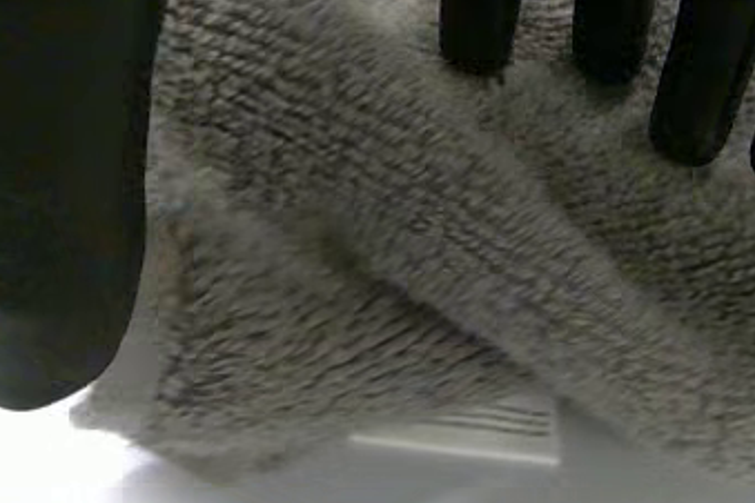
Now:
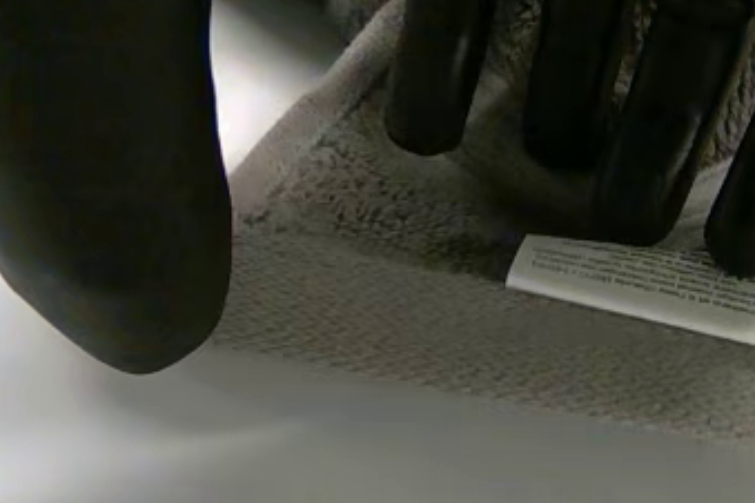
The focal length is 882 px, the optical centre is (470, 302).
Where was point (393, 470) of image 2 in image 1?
out of view
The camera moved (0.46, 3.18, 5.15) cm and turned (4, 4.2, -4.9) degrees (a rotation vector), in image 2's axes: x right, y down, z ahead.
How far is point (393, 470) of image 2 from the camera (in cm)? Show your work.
Match in image 1: out of view, so can't triangulate
Depth by eye ~ 12.2 cm
